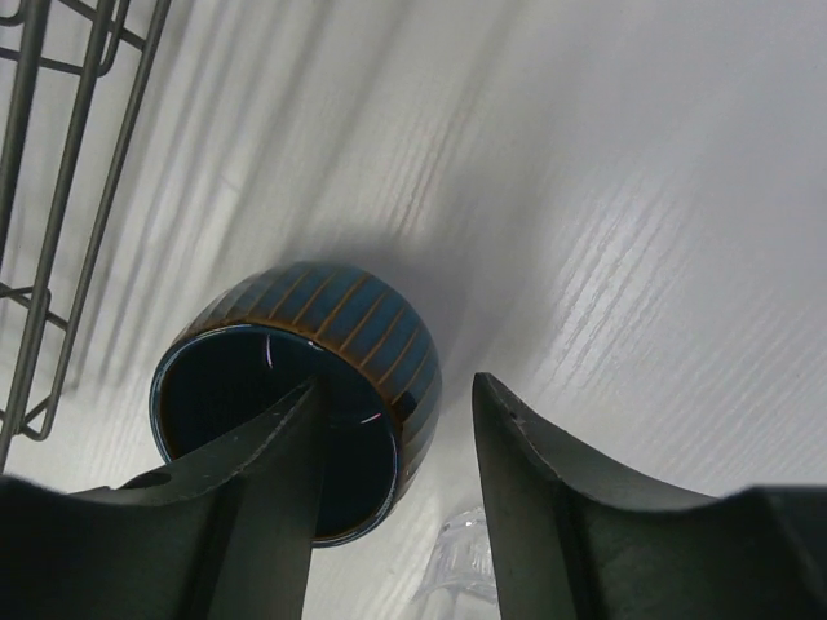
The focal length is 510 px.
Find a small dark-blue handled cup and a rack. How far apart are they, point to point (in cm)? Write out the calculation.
Small dark-blue handled cup: at (300, 322), depth ≈ 13.0 cm
Rack: at (44, 410), depth ≈ 24.0 cm
Offset across the image ≈ 15.4 cm
Depth offset = 24.0 − 13.0 = 11.0 cm
Straight-line distance = √(offset across the image² + depth offset²) = √(15.4² + 11.0²) = 18.9 cm
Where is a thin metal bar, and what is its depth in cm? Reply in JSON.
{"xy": [35, 322], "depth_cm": 17.3}
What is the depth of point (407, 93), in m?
0.16
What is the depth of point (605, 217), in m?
0.16
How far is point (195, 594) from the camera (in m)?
0.06
